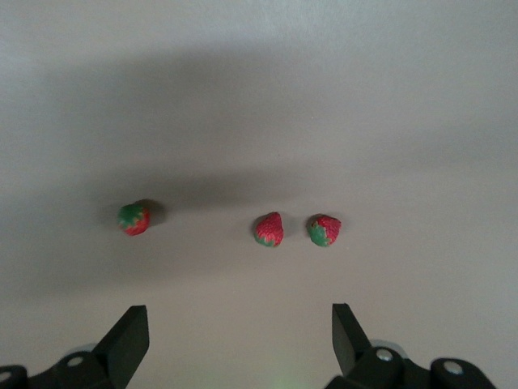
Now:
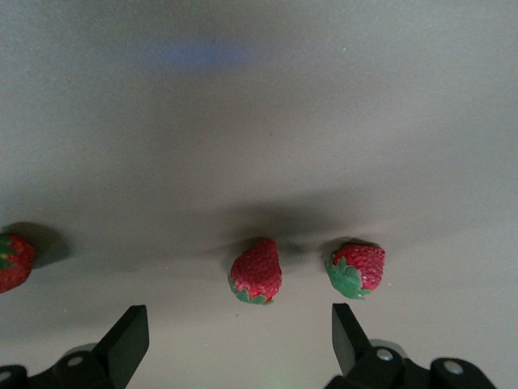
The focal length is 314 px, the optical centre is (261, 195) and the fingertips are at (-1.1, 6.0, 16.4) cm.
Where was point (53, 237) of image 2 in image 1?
[161, 208]
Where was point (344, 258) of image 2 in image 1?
[317, 221]
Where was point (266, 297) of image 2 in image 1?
[275, 242]
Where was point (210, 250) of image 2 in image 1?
[245, 219]
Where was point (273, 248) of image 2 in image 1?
[279, 216]
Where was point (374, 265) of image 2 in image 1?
[333, 226]
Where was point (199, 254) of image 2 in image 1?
[238, 221]
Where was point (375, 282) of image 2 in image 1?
[334, 235]
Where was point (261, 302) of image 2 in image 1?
[272, 245]
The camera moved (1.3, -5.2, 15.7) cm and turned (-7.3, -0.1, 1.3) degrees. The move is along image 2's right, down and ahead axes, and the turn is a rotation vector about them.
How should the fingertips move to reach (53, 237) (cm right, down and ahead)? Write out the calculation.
In image 1: (161, 208)
Lens distortion: small
Without the rotation = (161, 208) rotated by (7.3, 0.1, -1.3) degrees = (161, 170)
Disparity in x = 161 - 53 = 108 px
Pixels from centre = 161 - 261 = -100 px
Depth = (focal length × move right - pixels from centre × move ahead) / disparity = (314 × 1.3 - (-100) × 15.7) / 108 = (408.2 - (-1570)) / 108 = 1978.2 / 108 = 18.3 cm
Right of the camera = (x - centre x) × depth / focal length = (53 - 261) × 18.3 / 314 = -12.1 cm
Down from the camera = (y - centre y) × depth / focal length = (237 - 195) × 18.3 / 314 = 2.4 cm
From the fingertips = (right, down, depth) - fingertips = (-12.1, 2.4, 18.3) - (-1.1, 6.0, 16.4) = (-11.0, -3.6, 1.9) cm
Between the fingers? no
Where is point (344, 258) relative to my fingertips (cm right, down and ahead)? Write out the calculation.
In image 1: (317, 221)
Lens distortion: small
Without the rotation = (317, 221) rotated by (7.3, 0.1, -1.3) degrees = (318, 180)
Disparity in y = 180 - 258 = -78 px
Pixels from centre = 180 - 195 = -15 px
Depth = (focal length × move down - pixels from centre × move ahead) / disparity = (314 × (-5.2) - (-15) × 15.7) / (-78) = (-1632.8 - (-235.5)) / (-78) = -1397.3 / (-78) = 17.9 cm
Right of the camera = (x - centre x) × depth / focal length = (344 - 261) × 17.9 / 314 = 4.7 cm
Down from the camera = (y - centre y) × depth / focal length = (258 - 195) × 17.9 / 314 = 3.6 cm
From the fingertips = (right, down, depth) - fingertips = (4.7, 3.6, 17.9) - (-1.1, 6.0, 16.4) = (5.8, -2.4, 1.5) cm
Between the fingers? no
